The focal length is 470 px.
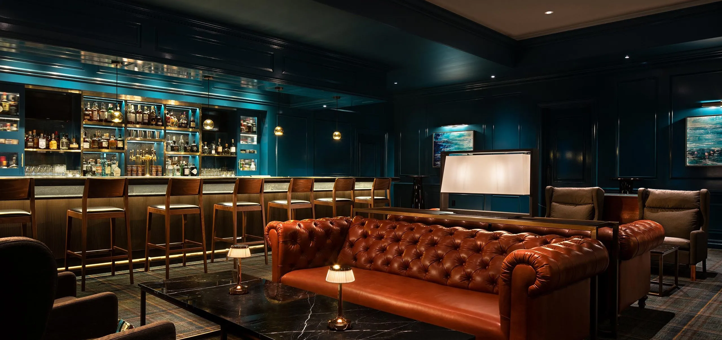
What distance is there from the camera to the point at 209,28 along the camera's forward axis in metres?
5.77

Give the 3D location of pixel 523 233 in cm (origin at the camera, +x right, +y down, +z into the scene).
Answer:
(104, 40, 299)

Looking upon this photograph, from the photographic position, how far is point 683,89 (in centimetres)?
700

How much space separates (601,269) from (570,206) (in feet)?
10.8

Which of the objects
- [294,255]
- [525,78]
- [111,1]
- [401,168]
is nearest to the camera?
[294,255]

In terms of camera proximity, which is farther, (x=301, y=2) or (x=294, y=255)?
(x=301, y=2)

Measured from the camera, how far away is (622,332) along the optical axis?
316 cm

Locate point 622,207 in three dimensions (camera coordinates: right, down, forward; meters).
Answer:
(3.16, 0.45, 5.66)

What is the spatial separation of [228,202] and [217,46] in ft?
6.45

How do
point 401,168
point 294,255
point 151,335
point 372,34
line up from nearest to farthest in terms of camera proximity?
point 151,335
point 294,255
point 372,34
point 401,168

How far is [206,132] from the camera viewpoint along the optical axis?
29.8ft

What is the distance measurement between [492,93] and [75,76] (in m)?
7.19

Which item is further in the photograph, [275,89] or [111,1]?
[275,89]

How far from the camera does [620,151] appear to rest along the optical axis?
757 cm

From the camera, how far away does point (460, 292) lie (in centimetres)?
277

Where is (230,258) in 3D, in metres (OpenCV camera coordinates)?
(-1.65, 1.12, 5.95)

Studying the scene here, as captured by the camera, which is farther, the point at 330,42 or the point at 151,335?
the point at 330,42

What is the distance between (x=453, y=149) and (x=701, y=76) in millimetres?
4198

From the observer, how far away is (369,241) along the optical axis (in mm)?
3635

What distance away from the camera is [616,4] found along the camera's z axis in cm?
597

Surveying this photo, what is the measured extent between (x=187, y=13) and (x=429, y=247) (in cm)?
412

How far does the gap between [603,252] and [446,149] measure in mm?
7151

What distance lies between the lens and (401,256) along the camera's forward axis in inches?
132
